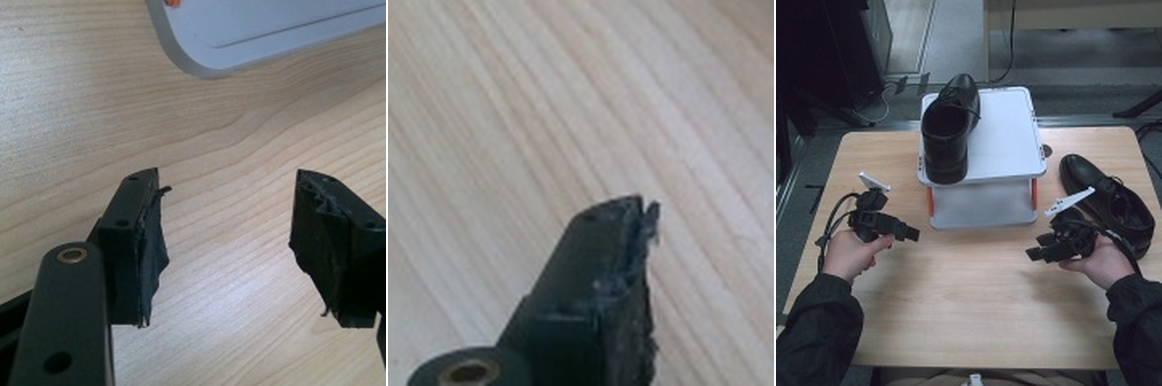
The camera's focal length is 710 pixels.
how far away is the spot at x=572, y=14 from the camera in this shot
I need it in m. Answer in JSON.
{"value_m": 0.197}
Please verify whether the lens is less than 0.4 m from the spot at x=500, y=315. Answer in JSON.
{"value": true}
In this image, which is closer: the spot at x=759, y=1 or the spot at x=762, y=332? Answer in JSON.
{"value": "spot at x=762, y=332"}
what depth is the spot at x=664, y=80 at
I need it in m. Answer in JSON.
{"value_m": 0.177}
